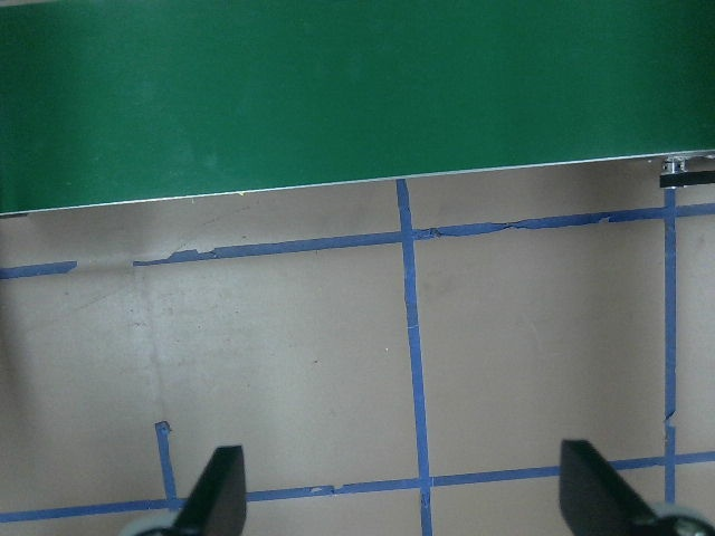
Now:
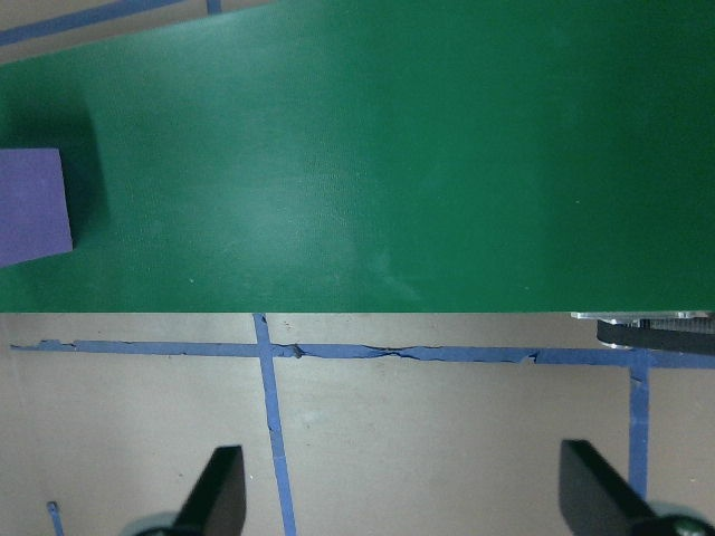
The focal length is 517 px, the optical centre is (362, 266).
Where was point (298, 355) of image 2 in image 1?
[436, 236]
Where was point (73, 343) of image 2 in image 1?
[212, 251]
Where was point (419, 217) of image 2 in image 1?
[586, 96]
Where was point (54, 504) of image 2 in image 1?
[165, 423]
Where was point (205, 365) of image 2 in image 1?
[350, 255]
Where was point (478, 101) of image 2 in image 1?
[622, 26]
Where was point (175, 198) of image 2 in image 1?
[408, 86]
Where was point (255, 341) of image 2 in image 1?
[399, 228]
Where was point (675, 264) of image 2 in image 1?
out of view
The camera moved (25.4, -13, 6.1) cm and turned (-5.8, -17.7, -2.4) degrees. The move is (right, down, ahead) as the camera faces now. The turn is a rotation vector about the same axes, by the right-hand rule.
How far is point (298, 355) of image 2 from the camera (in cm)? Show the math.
Same point in image 1: (436, 236)
Lens distortion: small
Without the rotation = (436, 236) rotated by (5.8, 17.7, 2.4) degrees = (617, 184)
Shift in x = 617 - 298 = 319 px
Pixels from centre = 617 - 362 = 255 px
Depth = (focal length * move right - pixels from centre * move ahead) / shift = (517 * 25.4 - 255 * 6.1) / 319 = (13131.8 - 1555.5) / 319 = 11576.3 / 319 = 36.3 cm
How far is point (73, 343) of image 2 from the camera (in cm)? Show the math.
Same point in image 1: (212, 251)
Lens distortion: small
Without the rotation = (212, 251) rotated by (5.8, 17.7, 2.4) degrees = (377, 197)
Shift in x = 377 - 73 = 304 px
Pixels from centre = 377 - 362 = 15 px
Depth = (focal length * move right - pixels from centre * move ahead) / shift = (517 * 25.4 - 15 * 6.1) / 304 = (13131.8 - 91.5) / 304 = 13040.3 / 304 = 42.9 cm
